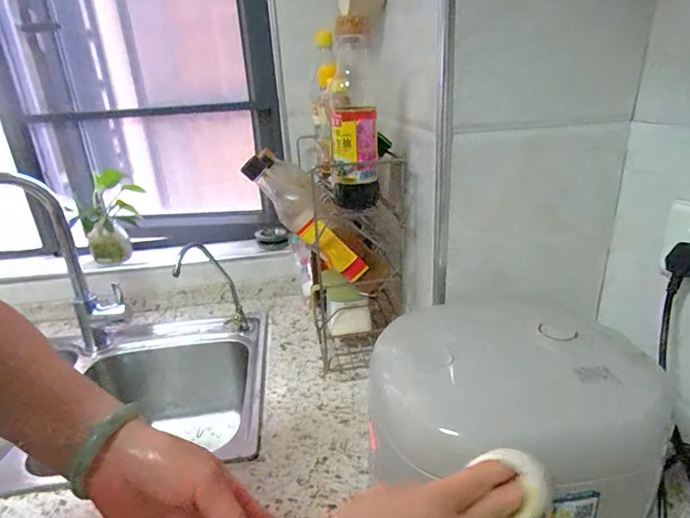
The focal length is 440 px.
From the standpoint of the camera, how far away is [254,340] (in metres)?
0.849

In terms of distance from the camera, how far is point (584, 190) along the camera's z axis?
55.3 cm

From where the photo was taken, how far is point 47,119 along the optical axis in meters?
0.933

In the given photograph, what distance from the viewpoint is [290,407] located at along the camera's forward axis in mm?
659

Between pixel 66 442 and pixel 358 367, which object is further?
pixel 358 367

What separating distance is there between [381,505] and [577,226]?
456 millimetres

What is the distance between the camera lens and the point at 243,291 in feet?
3.251

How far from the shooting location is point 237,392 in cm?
81.8

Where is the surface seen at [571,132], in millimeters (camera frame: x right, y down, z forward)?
(270, -151, 522)

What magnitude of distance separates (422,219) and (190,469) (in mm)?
444

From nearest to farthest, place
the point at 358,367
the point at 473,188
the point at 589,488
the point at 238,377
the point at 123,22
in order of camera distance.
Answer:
the point at 589,488 < the point at 473,188 < the point at 358,367 < the point at 238,377 < the point at 123,22

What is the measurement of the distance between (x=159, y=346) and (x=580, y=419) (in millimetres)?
754

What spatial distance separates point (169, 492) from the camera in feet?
0.935

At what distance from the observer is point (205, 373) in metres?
0.839

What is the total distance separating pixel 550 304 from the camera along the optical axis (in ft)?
1.965

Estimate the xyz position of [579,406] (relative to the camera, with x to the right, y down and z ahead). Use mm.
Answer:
(194, 122, 362)

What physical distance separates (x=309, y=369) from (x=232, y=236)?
442mm

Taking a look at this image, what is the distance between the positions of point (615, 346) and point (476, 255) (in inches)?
8.97

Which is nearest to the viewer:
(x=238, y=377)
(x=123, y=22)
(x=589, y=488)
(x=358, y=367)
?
(x=589, y=488)

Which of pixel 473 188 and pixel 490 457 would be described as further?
pixel 473 188

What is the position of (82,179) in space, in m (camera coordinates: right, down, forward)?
(-0.605, -0.184, 1.004)

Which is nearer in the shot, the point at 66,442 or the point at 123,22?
the point at 66,442

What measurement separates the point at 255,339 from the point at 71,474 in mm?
551
